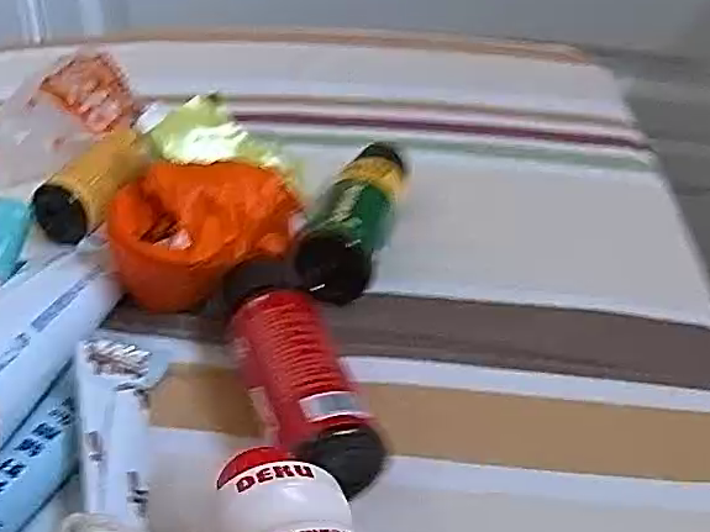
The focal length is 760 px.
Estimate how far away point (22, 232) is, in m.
0.226
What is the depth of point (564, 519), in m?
0.159
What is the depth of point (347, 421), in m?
0.157
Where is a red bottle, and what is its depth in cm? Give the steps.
Location: (310, 409)
Endpoints: (254, 402), (340, 359)
Size in pixels = sqrt((340 - 254)^2 + (402 - 359)^2) = 96 px
Actual size: about 2.1 cm
Distance = focal length * actual size / size in pixels = 760 * 2.1 / 96 = 16.6 cm
